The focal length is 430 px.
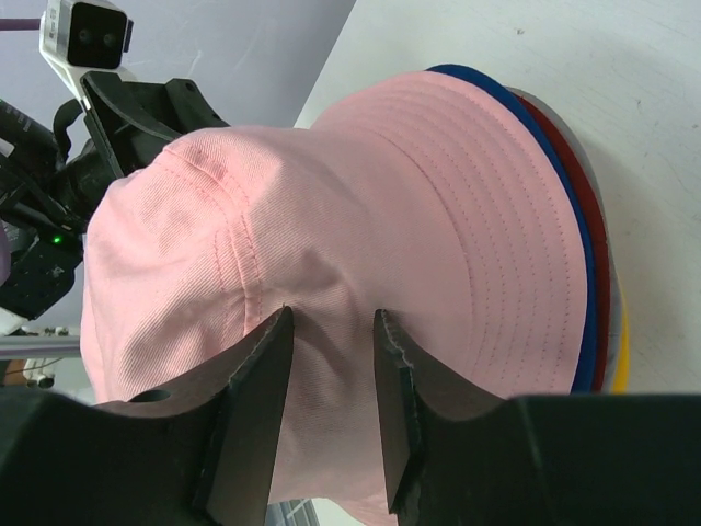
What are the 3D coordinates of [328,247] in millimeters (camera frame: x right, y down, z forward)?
(-7, -7, 136)

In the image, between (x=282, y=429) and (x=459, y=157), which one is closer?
(x=282, y=429)

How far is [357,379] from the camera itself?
5.71 inches

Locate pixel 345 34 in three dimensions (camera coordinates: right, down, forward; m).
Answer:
(-0.007, -0.301, 0.545)

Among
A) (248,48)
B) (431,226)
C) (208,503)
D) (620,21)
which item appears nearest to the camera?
(208,503)

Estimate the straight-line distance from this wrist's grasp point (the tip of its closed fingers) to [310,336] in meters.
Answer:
0.013

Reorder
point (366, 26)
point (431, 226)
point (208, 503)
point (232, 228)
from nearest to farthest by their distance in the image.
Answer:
point (208, 503), point (232, 228), point (431, 226), point (366, 26)

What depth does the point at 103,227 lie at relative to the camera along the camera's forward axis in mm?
159

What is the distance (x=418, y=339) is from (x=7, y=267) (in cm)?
33.9

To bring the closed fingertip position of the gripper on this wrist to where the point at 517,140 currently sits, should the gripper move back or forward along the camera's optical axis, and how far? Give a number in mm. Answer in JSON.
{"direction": "forward", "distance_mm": 23}

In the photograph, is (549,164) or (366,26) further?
(366,26)

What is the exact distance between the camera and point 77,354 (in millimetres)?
753

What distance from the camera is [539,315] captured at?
168mm

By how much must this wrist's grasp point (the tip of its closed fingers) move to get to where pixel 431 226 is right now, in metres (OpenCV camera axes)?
(0.036, -0.033, 0.011)

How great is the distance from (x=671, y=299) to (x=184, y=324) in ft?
0.867

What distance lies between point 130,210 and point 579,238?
165 mm

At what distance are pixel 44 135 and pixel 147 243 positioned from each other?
0.245 metres

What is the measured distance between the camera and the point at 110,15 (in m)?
0.289

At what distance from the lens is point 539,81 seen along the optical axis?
1.069 feet

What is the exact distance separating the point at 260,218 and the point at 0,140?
0.890 feet

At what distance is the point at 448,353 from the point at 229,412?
102mm

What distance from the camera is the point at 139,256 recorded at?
0.145 metres

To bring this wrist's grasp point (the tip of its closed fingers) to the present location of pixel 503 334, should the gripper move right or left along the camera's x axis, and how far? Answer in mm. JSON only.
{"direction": "right", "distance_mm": 65}

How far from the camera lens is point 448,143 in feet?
0.586

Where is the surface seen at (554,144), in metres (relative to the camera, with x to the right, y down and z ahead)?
(0.084, -0.052, 0.176)

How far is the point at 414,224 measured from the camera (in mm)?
157

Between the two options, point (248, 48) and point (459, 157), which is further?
point (248, 48)
